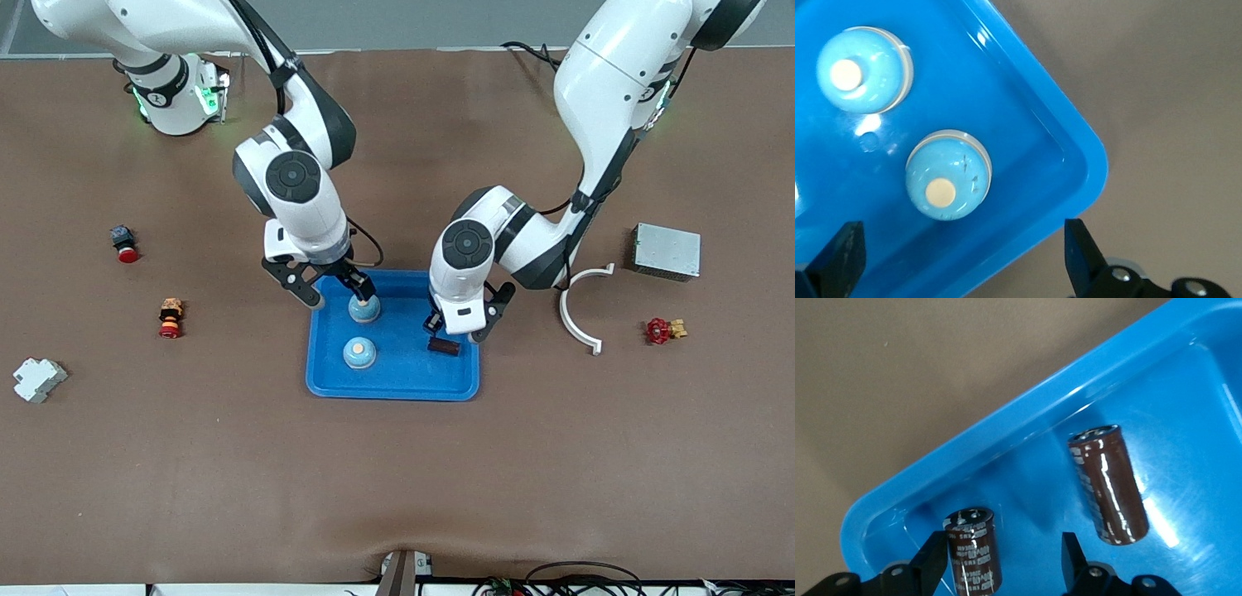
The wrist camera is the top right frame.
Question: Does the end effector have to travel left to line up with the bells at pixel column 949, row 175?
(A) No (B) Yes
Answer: (B)

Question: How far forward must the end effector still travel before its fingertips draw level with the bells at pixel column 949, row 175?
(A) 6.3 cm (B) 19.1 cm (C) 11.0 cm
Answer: (A)

